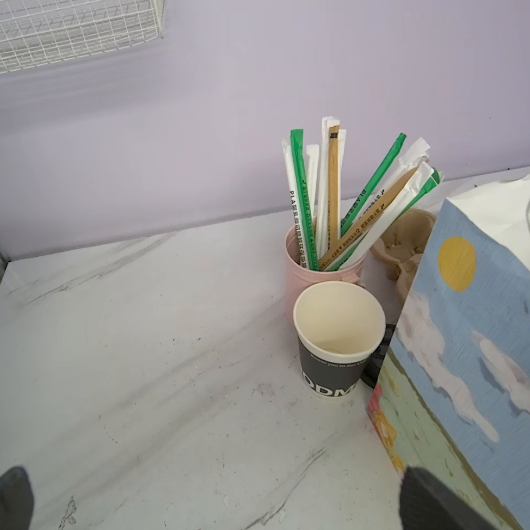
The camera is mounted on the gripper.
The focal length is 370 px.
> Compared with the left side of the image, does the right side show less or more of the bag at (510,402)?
more
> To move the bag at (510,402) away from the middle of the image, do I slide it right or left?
right
